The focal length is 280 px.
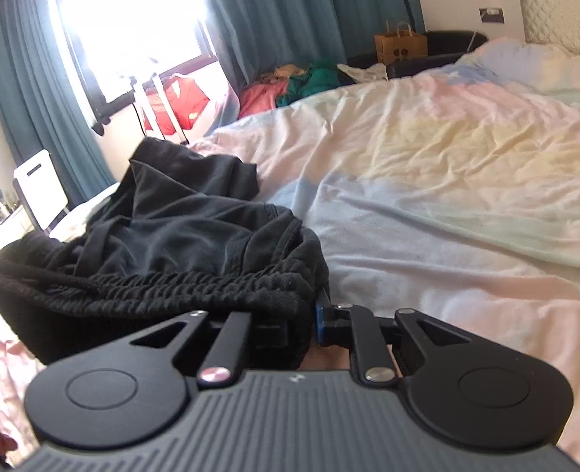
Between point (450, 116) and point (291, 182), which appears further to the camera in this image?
point (450, 116)

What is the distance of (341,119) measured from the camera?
0.553m

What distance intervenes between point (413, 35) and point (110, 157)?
6.825ft

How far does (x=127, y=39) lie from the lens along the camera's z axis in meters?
1.324

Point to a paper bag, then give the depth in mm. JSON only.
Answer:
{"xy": [400, 45], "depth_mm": 1264}

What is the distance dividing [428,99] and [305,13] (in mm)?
1270

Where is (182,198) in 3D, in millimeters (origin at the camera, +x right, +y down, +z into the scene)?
(-130, -45, 323)

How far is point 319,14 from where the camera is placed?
131.2 centimetres

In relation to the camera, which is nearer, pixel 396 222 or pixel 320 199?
pixel 396 222

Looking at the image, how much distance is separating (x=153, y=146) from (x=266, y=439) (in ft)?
1.702

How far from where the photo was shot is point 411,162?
391 mm

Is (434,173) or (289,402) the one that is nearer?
(289,402)

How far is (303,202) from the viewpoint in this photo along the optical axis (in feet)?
1.159

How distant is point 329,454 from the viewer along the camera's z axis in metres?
0.036

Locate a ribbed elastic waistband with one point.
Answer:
(150,291)

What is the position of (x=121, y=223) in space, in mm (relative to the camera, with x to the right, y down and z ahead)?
(-200, -14, 292)

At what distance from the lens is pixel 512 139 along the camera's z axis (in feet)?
1.149

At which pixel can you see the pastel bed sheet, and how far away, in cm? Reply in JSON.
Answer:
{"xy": [426, 174], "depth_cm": 36.2}

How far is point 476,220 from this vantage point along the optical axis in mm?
261

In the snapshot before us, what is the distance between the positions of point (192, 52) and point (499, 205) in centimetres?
192.4
